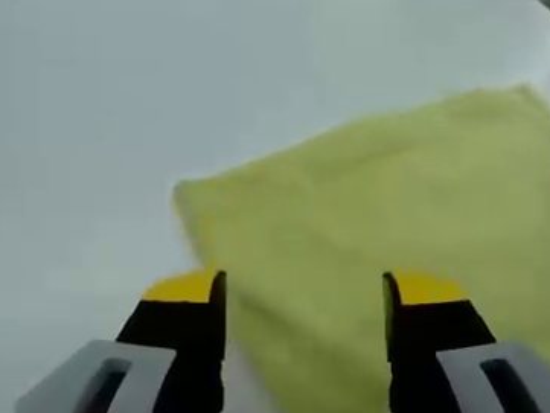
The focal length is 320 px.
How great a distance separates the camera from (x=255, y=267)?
15.7 cm

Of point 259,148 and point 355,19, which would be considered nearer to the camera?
point 259,148

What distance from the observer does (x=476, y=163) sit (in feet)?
0.657

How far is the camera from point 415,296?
0.300ft

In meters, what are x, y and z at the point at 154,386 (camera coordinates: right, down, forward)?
(-0.027, 0.041, 0.060)

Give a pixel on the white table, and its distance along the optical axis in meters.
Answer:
[107,54], 0.210 meters

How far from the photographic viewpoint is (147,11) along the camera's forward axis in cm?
23.8

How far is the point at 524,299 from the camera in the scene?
15.6cm

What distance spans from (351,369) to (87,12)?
1.138 feet

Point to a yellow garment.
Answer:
(442, 206)

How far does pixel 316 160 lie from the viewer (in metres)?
0.190

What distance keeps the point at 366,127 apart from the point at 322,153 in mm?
40

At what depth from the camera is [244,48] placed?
23.0 centimetres

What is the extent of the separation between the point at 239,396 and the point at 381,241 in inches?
4.30

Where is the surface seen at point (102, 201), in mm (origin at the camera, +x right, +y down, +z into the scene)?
(-97, 2, 165)

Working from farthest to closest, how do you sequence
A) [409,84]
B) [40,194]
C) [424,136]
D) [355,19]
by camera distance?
[355,19], [409,84], [424,136], [40,194]

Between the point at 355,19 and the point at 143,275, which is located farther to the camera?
the point at 355,19

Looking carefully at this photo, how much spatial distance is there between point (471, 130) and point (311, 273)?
6.76 inches

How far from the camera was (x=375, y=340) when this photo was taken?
145 mm
